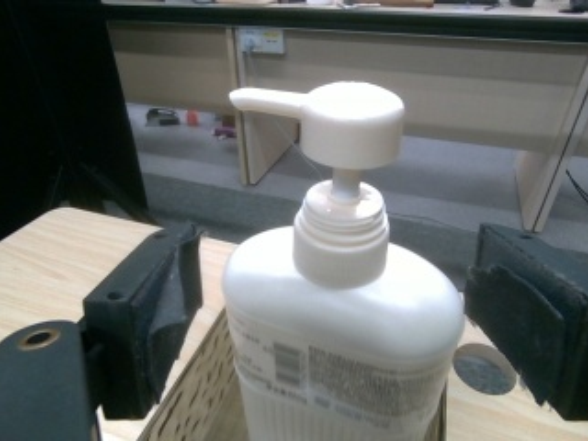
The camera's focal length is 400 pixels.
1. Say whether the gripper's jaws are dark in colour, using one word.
Yes
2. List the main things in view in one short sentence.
In view are a white pump bottle, a woven-look basket, a light wooden table, two dark gripper jaws and some desks in the background.
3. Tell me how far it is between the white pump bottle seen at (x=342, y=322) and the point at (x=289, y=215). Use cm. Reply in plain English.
Roughly 150 centimetres in a straight line.
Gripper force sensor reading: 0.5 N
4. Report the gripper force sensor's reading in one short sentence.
The gripper force sensor reads 0.5 N.
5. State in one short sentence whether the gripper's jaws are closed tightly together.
No, the gripper's jaws are apart.
